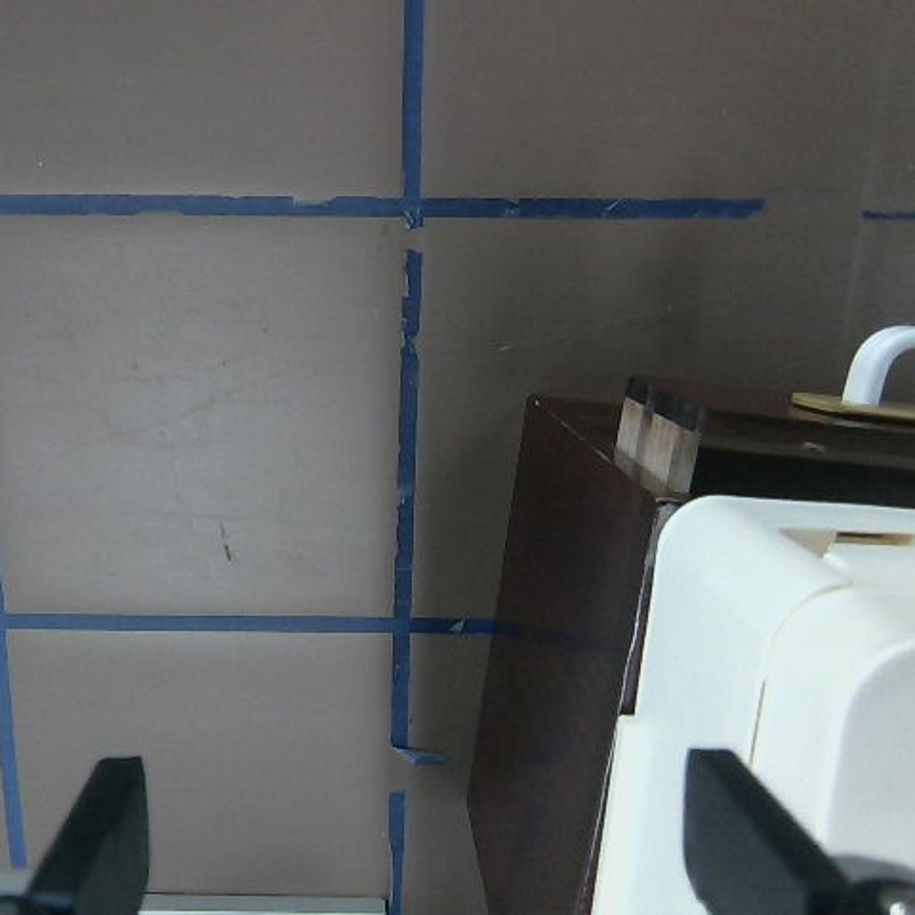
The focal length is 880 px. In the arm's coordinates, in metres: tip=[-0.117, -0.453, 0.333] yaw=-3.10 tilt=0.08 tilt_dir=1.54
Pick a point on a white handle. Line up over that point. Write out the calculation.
White handle: at (889, 344)
Spot straight below the gripper: (370, 444)
Offset right in the image ≈ 0.210 m
Offset up in the image ≈ 0.059 m
Image right, in the arm's axes = (cos(yaw), sin(yaw)) = (cos(-3.10), sin(-3.10)) = (-0.999, -0.042)
Image up, in the arm's axes = (-sin(yaw), cos(yaw)) = (0.042, -0.999)
Move = offset right * image right + offset up * image up = 0.210 * (-0.999, -0.042) + 0.059 * (0.042, -0.999) = (-0.207, -0.068) m
Goal = tip + move = (-0.117, -0.453) + (-0.207, -0.068) = (-0.324, -0.521) m
Length of the move = sqrt((-0.207)^2 + (-0.068)^2) = 0.218 m
Already lined up (within 0.02 m)? 0.218 >= 0.02, so no
